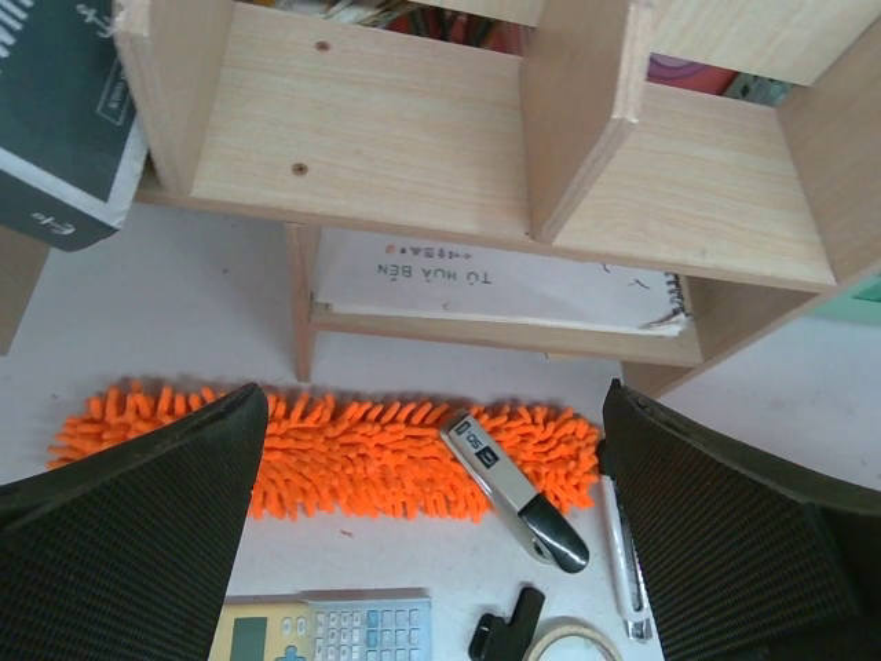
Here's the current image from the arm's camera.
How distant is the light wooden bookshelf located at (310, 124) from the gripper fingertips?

Approx. 0.204 metres

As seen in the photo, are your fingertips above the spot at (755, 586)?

Yes

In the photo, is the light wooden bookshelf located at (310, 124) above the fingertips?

Yes

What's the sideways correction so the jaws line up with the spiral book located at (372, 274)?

0.047 metres to the left

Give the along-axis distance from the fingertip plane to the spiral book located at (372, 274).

Approx. 0.198 metres

